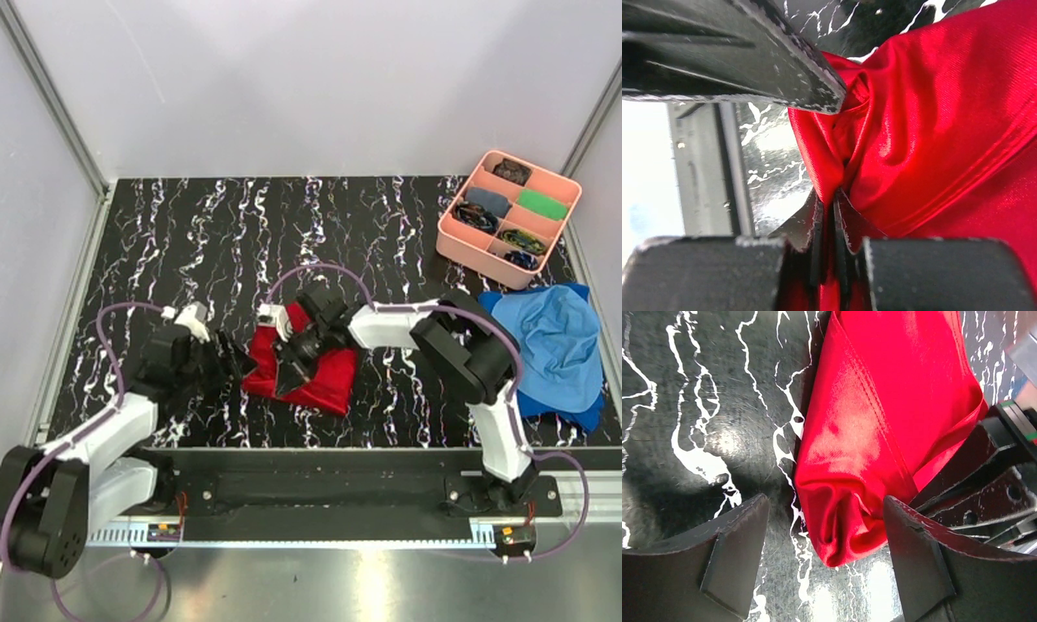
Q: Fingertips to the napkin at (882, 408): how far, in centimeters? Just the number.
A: 9.8
